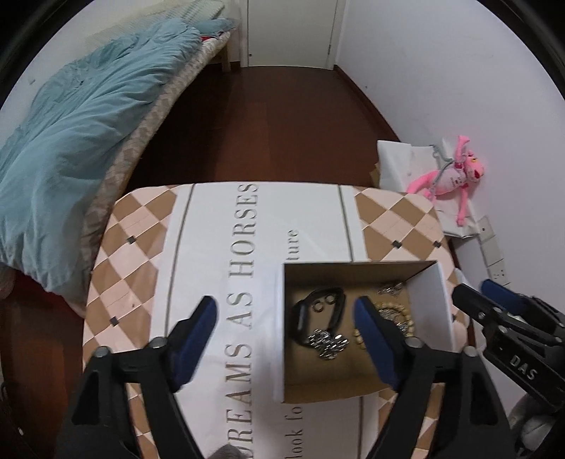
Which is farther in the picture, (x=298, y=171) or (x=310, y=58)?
(x=310, y=58)

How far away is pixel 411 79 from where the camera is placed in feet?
2.468

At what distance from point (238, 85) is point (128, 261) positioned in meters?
1.711

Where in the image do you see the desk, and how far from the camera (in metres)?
[141,247], 0.257 metres

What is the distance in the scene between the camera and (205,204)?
296 mm

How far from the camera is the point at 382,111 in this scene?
114.1 cm

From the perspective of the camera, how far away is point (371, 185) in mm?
954

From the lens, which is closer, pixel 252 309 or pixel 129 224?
pixel 252 309

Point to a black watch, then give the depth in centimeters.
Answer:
(318,307), 23.9 centimeters

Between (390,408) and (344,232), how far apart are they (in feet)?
0.811

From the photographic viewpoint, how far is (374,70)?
1077mm

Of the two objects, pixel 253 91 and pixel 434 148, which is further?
pixel 253 91

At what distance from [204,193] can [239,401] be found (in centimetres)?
28.1

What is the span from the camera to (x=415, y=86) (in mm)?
752

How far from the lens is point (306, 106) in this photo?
124.9 cm

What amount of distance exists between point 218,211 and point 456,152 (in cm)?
82.6

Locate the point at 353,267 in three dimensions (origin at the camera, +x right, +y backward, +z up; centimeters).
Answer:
(6.6, -20.0, -2.7)

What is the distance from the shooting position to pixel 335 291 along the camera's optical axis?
0.235 m

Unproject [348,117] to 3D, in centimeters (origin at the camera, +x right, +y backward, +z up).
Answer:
(42.4, -123.2, 81.7)
